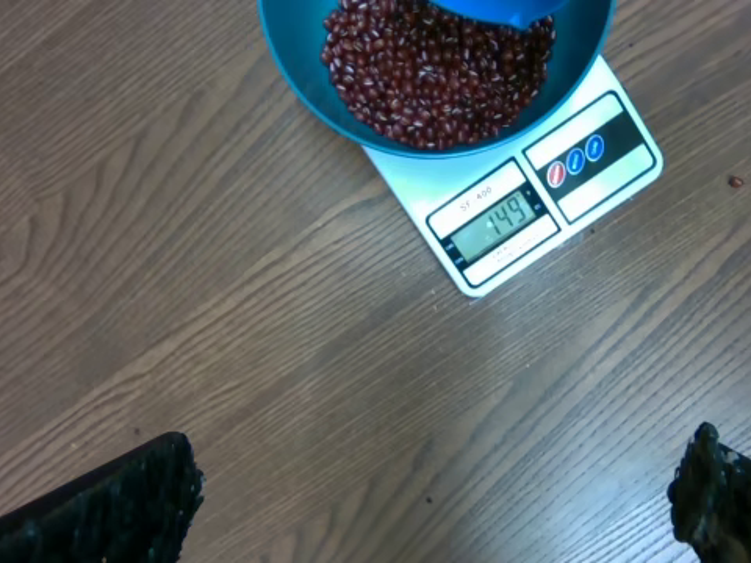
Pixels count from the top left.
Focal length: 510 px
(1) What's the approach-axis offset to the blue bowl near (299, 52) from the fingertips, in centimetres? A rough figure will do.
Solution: 22 cm
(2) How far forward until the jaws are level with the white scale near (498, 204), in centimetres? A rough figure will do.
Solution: 24 cm
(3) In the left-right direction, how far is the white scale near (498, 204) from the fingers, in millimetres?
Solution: 33 mm right
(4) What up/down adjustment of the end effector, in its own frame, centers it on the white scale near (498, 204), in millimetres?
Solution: 24 mm down
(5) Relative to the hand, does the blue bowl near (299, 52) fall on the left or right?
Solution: left
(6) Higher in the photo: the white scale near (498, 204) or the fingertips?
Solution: the white scale near (498, 204)
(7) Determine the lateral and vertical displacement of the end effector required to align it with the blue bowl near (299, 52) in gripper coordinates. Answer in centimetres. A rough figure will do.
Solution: 8 cm left; 6 cm up
